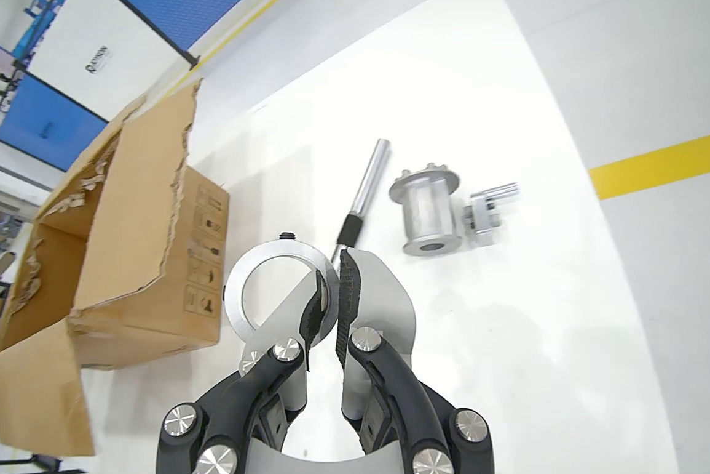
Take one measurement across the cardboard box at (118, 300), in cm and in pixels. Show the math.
True span ~ 34.9 cm
Opposite edges: (68, 456), (187, 88)
Span in pixels = sqrt((187 - 68)**2 + (456 - 88)**2) = 387 px
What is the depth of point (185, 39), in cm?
263.7
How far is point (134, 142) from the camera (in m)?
0.30
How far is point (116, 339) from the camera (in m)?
0.31
